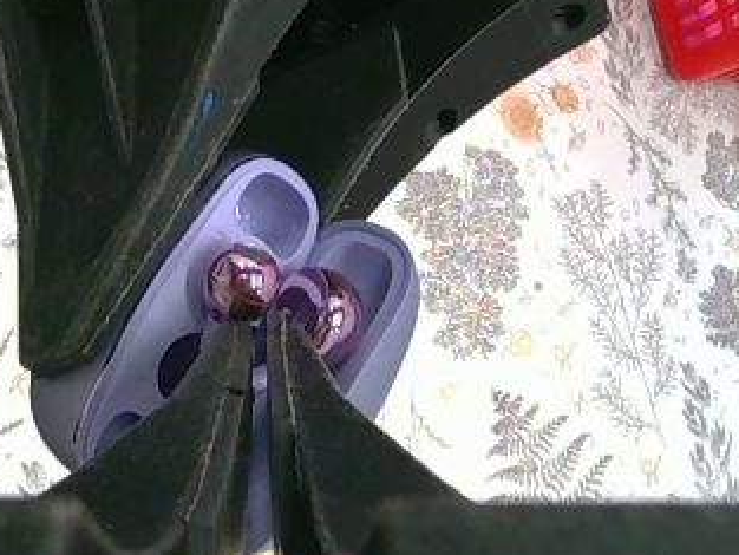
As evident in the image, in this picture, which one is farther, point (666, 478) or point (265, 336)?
point (666, 478)

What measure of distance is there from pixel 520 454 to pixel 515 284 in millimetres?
98

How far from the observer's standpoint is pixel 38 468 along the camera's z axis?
0.431 metres

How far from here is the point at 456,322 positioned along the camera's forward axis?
544 mm

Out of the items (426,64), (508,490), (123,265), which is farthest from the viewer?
(508,490)

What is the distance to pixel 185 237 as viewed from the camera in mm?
150

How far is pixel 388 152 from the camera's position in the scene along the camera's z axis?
18.4 centimetres

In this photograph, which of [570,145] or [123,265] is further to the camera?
[570,145]

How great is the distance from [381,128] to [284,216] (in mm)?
30

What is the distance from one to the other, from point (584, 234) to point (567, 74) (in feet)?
0.351

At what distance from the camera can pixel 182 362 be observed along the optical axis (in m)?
0.120

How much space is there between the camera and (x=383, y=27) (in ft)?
0.630

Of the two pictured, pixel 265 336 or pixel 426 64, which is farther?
pixel 426 64

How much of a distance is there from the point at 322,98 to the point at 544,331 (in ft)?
1.319

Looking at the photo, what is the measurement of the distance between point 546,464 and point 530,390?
42 millimetres

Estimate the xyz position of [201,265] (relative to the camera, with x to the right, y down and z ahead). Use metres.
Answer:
(-0.028, -0.002, 0.152)

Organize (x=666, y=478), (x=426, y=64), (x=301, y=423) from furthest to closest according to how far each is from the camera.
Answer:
1. (x=666, y=478)
2. (x=426, y=64)
3. (x=301, y=423)

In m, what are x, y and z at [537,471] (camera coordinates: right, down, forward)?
(0.094, 0.110, 0.551)

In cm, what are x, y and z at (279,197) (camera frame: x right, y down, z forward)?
(-1.6, -1.4, 16.2)

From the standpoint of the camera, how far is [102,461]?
8.7cm

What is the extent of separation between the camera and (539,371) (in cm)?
56.3

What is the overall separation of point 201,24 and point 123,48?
0.050ft

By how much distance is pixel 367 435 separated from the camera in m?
0.097
